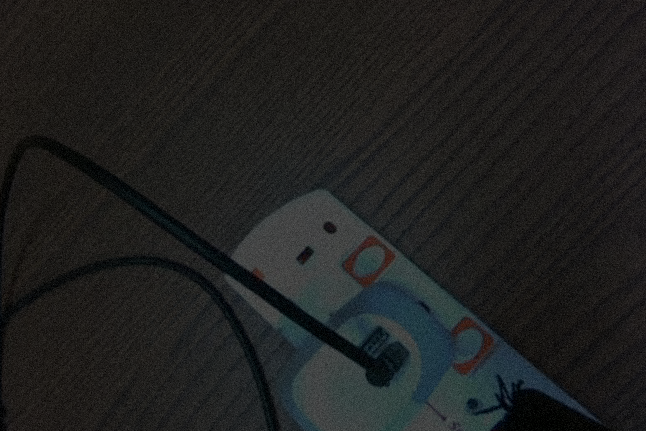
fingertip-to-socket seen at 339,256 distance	6.2 in
